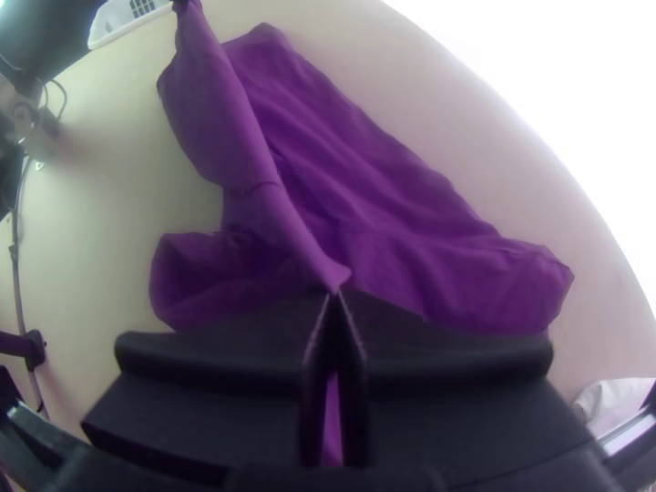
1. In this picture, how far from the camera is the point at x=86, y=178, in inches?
Approx. 13.2 in
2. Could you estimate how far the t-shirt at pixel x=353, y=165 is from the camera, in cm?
Approx. 28.8 cm
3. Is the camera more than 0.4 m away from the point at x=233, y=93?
No
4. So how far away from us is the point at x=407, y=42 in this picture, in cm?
Approx. 40.4 cm
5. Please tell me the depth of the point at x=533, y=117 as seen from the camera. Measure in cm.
Approx. 35.4 cm
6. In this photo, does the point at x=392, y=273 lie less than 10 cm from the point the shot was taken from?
No
